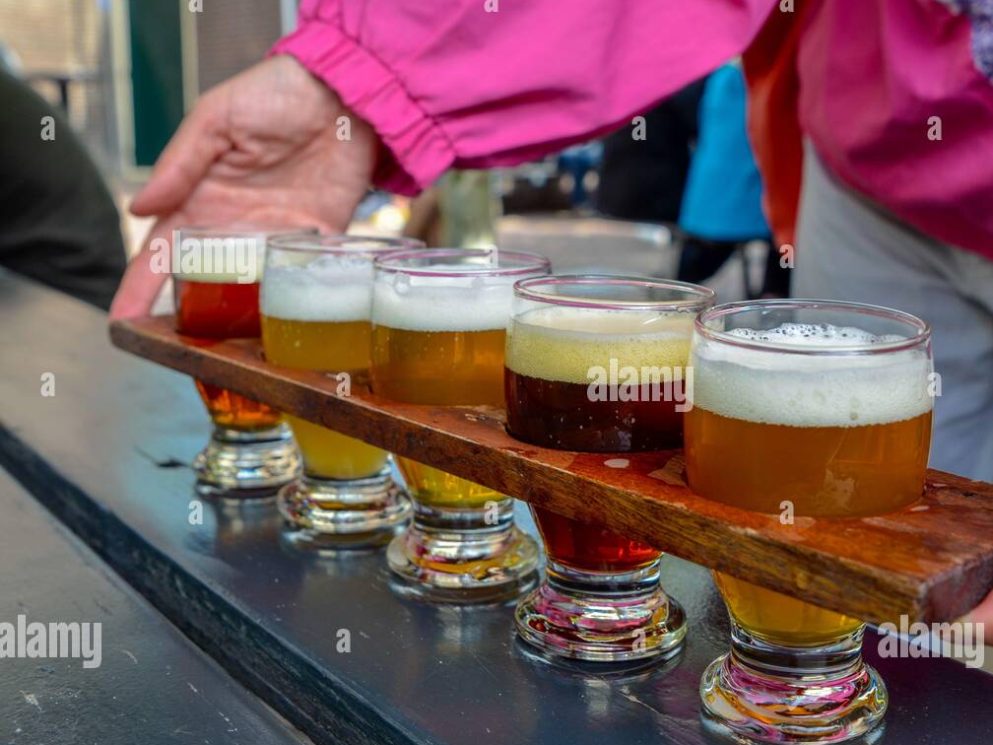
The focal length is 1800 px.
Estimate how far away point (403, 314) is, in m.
0.568
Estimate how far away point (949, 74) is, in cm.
69.3
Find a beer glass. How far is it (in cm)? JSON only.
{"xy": [793, 464], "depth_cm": 47.6}
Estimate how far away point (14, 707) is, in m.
0.520
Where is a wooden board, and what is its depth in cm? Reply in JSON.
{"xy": [656, 494], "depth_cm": 48.9}
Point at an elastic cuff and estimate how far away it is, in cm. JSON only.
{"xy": [374, 105], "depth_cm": 65.8}
